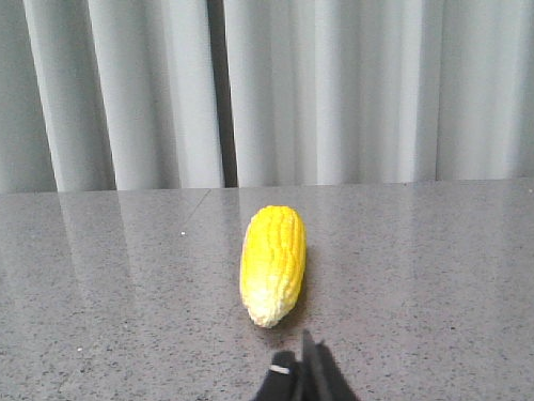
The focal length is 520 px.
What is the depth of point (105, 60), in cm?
69.9
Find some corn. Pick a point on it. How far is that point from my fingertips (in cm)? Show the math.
Where the fingertips would meet: at (308, 388), depth ≈ 11.7 cm
Corn: at (272, 264), depth ≈ 36.1 cm
Forward = object depth - fingertip depth = 36.1 - 11.7 = 24.4 cm
Right of the fingertips ≈ -1.8 cm
Down from the fingertips ≈ -1.8 cm
Straight-line distance = sqrt(forward^2 + right^2 + down^2) = sqrt(24.4^2 + (-1.8)^2 + (-1.8)^2) = 24.5 cm
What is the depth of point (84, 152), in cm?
75.5
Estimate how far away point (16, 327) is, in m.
0.373
